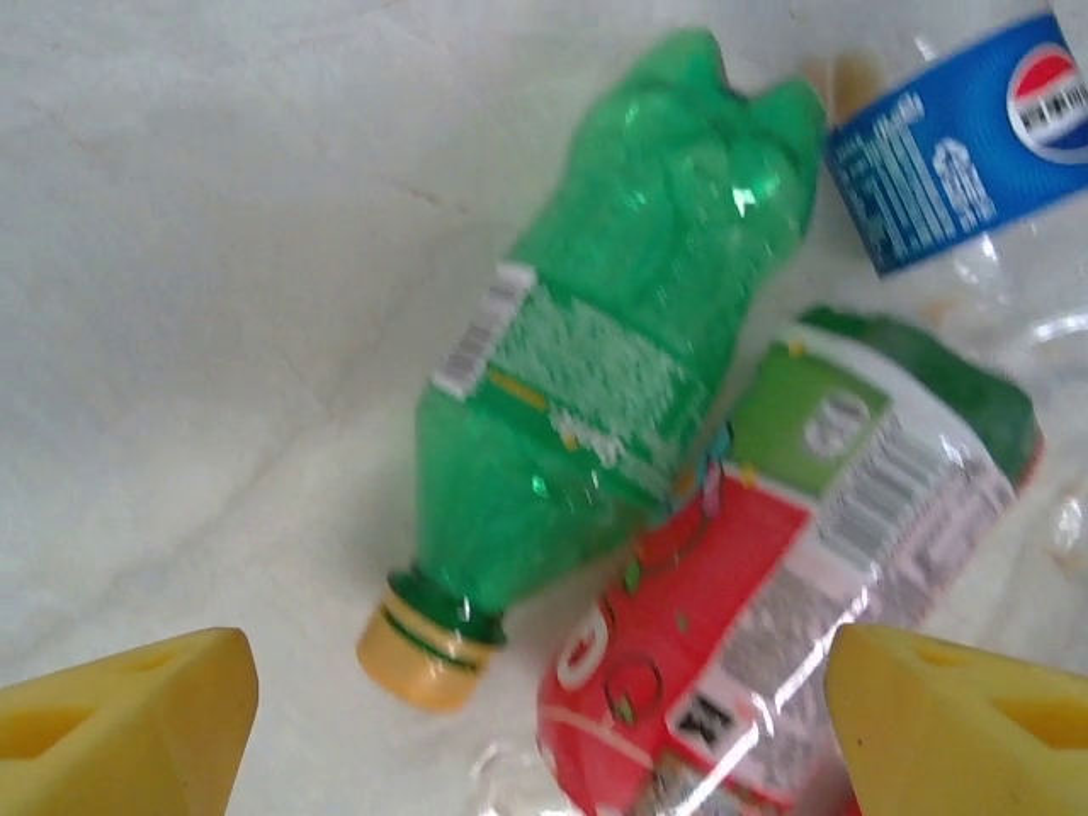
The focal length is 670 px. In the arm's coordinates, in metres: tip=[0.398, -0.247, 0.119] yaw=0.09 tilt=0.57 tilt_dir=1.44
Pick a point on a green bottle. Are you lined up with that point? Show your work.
Green bottle: pixel (597, 374)
Where the gripper would land: (503, 594)
Gap right in the picture: about 0.016 m
Gap up in the picture: about 0.046 m
Picture right, in the arm's axes = (cos(yaw), sin(yaw)) = (cos(0.09), sin(0.09)) = (0.996, 0.090)
Picture up, in the arm's axes = (-sin(yaw), cos(yaw)) = (-0.090, 0.996)
Move = gap right * picture right + gap up * picture up = 0.016 * (0.996, 0.090) + 0.046 * (-0.090, 0.996) = (0.012, 0.047) m
New position = tip + move = (0.398, -0.247) + (0.012, 0.047) = (0.410, -0.200) m
Length of the move = sqrt(0.012^2 + 0.047^2) = 0.049 m
Lined up (within 0.02 m)? 0.049 >= 0.02, so no
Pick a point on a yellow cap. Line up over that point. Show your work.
Yellow cap: pixel (417, 655)
Where the gripper would land: (503, 594)
Gap right in the picture: about -0.019 m
Gap up in the picture: about -0.012 m
Picture right, in the arm's axes = (cos(yaw), sin(yaw)) = (cos(0.09), sin(0.09)) = (0.996, 0.090)
Picture up, in the arm's axes = (-sin(yaw), cos(yaw)) = (-0.090, 0.996)
Move = gap right * picture right + gap up * picture up = -0.019 * (0.996, 0.090) + (-0.012) * (-0.090, 0.996) = (-0.018, -0.014) m
New position = tip + move = (0.398, -0.247) + (-0.018, -0.014) = (0.380, -0.261) m
Length of the move = sqrt((-0.018)^2 + (-0.014)^2) = 0.023 m
Lined up before moving (within 0.02 m)? 0.023 >= 0.02, so no
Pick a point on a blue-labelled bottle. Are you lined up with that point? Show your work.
Blue-labelled bottle: pixel (961, 136)
Where the gripper would land: (503, 594)
Gap right in the picture: about 0.104 m
Gap up in the picture: about 0.103 m
Picture right, in the arm's axes = (cos(yaw), sin(yaw)) = (cos(0.09), sin(0.09)) = (0.996, 0.090)
Picture up, in the arm's axes = (-sin(yaw), cos(yaw)) = (-0.090, 0.996)
Move = gap right * picture right + gap up * picture up = 0.104 * (0.996, 0.090) + 0.103 * (-0.090, 0.996) = (0.094, 0.112) m
New position = tip + move = (0.398, -0.247) + (0.094, 0.112) = (0.492, -0.135) m
Length of the move = sqrt(0.094^2 + 0.112^2) = 0.146 m
Lined up (within 0.02 m)? 0.146 >= 0.02, so no
